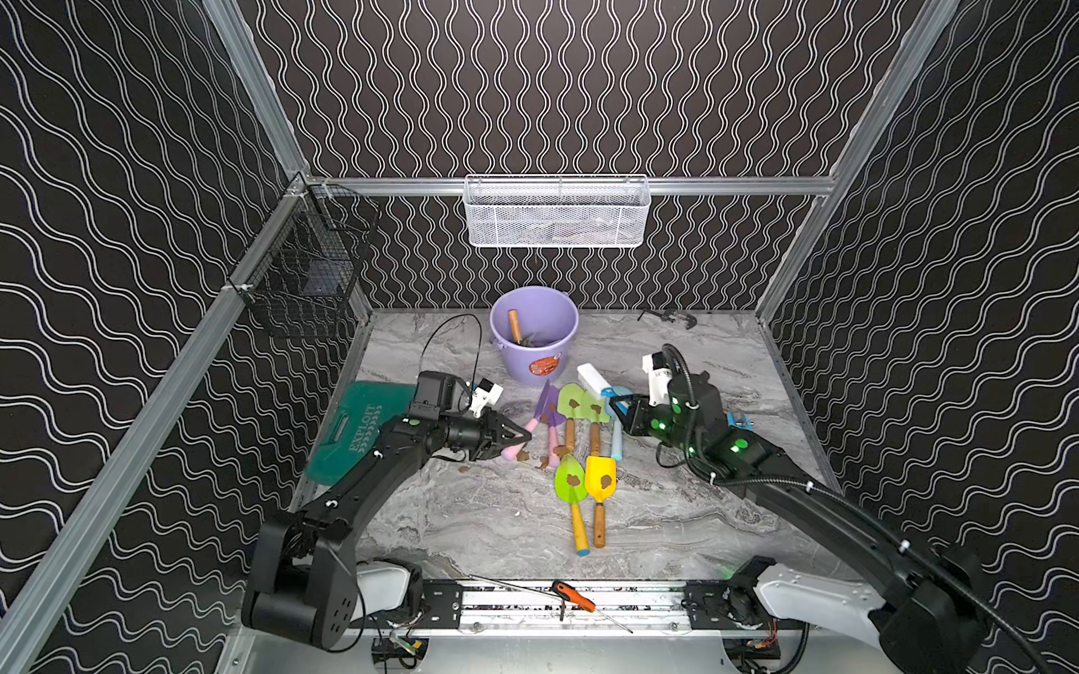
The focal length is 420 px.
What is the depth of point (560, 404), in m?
1.012
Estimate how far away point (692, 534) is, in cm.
84.7
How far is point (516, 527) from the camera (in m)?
0.854
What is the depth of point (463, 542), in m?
0.836
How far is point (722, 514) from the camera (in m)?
0.869
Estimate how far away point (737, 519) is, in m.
0.863
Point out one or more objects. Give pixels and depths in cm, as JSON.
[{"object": "lime front trowel wooden handle", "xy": [513, 320], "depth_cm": 104.0}, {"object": "green plastic tool case", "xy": [357, 423], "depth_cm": 94.0}, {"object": "yellow square trowel", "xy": [600, 471], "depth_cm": 91.5}]
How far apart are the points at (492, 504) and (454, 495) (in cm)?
8.4
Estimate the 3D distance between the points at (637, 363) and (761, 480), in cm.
60.8
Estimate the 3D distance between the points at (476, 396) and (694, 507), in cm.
51.4
